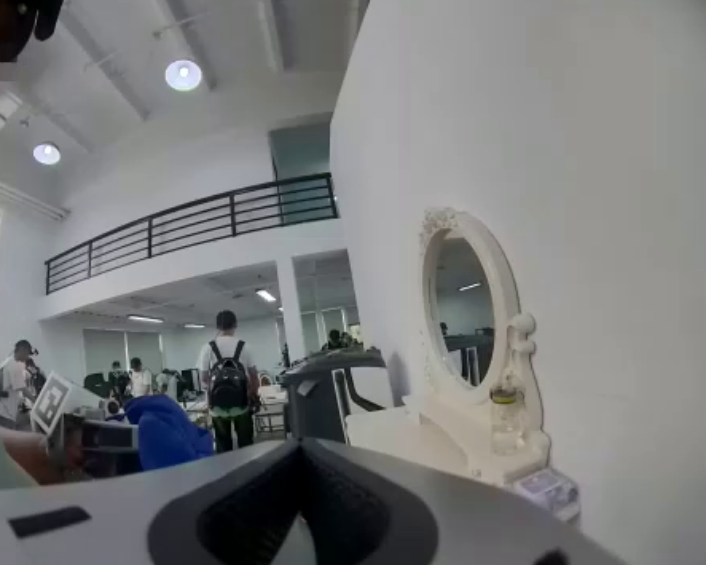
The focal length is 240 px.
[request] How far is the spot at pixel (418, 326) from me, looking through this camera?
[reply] 44.0 inches.
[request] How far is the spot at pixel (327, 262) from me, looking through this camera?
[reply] 138.1 inches.
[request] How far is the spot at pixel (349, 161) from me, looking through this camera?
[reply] 89.3 inches.
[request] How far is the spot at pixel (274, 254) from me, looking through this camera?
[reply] 123.0 inches.
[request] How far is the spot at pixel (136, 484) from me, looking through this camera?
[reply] 1.5 inches.
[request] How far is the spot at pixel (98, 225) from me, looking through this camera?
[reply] 117.2 inches.
